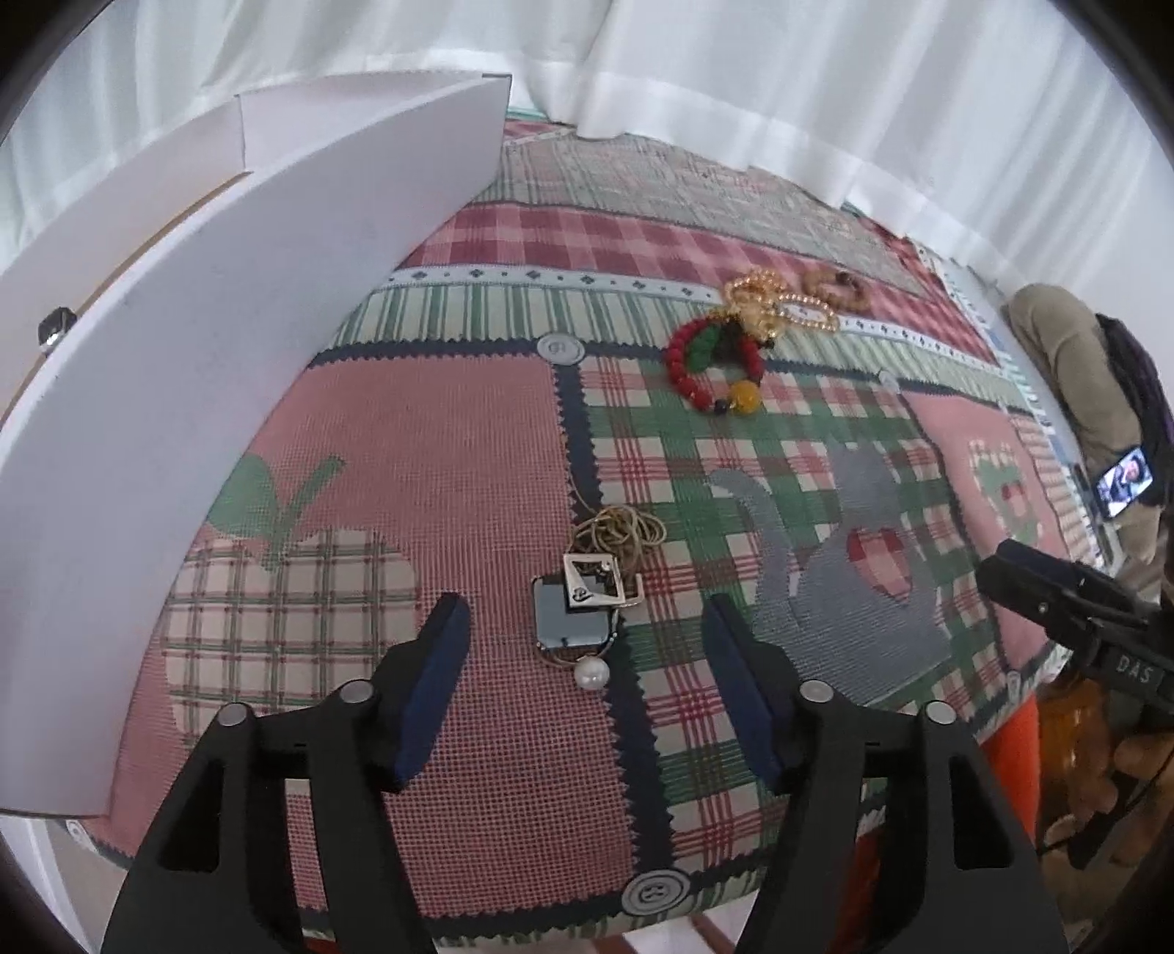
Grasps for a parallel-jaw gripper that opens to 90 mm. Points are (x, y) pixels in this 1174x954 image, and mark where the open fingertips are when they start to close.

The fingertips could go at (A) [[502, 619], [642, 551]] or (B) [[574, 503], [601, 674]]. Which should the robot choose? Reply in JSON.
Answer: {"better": "B", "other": "slips"}

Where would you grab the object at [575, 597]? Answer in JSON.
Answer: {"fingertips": [[556, 506], [625, 671]]}

